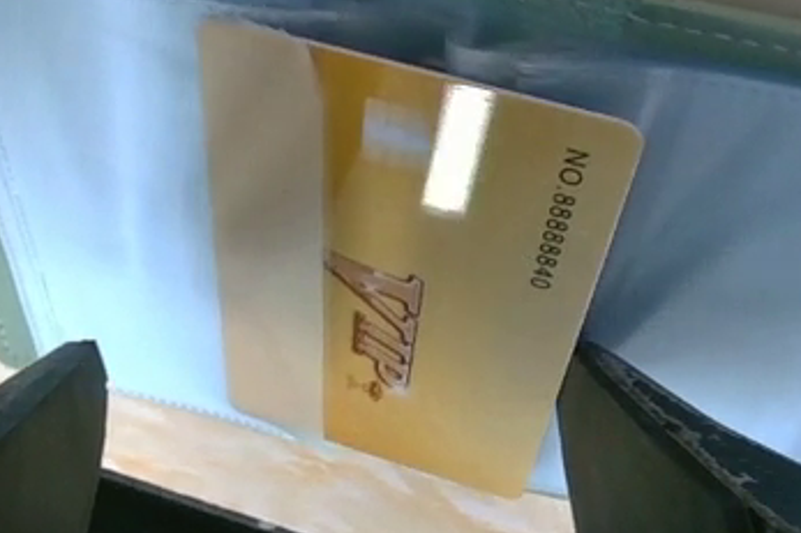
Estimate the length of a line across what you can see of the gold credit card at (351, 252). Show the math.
Real span: about 5.3 cm
Endpoints: (217, 218), (584, 313)
Span in the image = sqrt((584 - 217)^2 + (313 - 218)^2) = 379 px
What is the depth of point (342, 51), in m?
0.119
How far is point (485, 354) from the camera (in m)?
0.146
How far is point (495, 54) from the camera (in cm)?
12.0
